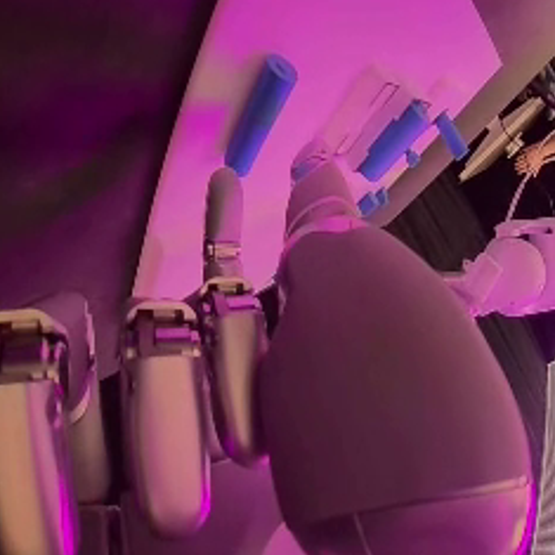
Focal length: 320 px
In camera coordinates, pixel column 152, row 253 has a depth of 7 in.
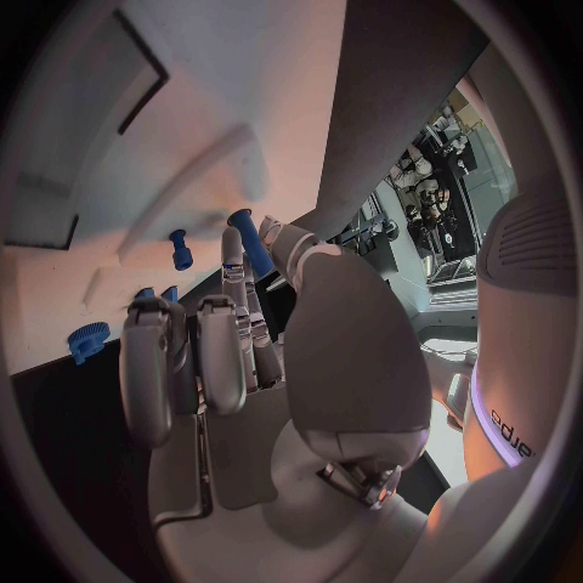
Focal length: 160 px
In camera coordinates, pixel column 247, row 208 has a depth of 5 in.
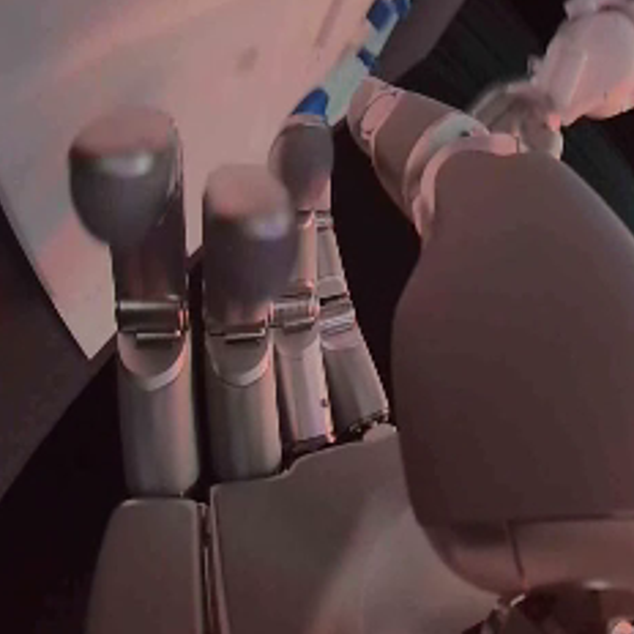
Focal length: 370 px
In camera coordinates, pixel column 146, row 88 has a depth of 6 in.
